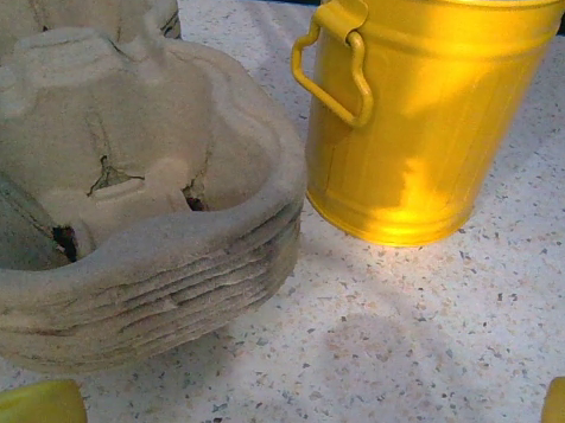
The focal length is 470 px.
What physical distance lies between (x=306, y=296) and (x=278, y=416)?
0.171ft

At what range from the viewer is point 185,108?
17.8 cm

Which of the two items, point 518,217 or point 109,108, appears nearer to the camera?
point 109,108

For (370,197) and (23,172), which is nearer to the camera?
(23,172)

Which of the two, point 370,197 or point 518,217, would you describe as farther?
point 518,217

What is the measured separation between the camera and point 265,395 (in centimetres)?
16.6

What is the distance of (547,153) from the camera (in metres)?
0.274

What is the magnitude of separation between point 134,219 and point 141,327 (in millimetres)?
61

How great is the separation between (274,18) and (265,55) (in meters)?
0.060

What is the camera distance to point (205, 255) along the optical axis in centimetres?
11.4

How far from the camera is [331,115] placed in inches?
7.25

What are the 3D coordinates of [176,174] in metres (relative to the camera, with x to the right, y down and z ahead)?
(-0.042, -0.015, 0.188)

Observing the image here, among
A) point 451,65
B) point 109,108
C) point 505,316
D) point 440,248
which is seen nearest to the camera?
point 451,65

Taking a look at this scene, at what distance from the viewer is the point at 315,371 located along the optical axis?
0.566ft

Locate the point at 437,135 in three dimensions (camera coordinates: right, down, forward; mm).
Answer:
(58, -28, 171)

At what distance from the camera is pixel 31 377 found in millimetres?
168

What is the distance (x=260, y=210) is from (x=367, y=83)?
0.068 metres

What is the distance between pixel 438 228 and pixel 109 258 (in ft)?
0.502

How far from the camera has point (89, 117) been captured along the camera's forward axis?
0.559 ft

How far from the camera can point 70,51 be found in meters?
0.170

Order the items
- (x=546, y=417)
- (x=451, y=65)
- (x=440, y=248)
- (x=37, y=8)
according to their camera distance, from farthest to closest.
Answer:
(x=37, y=8) > (x=440, y=248) > (x=451, y=65) > (x=546, y=417)

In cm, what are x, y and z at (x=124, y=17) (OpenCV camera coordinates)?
(-7.5, -9.3, 22.9)

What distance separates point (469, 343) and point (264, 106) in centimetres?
12.4
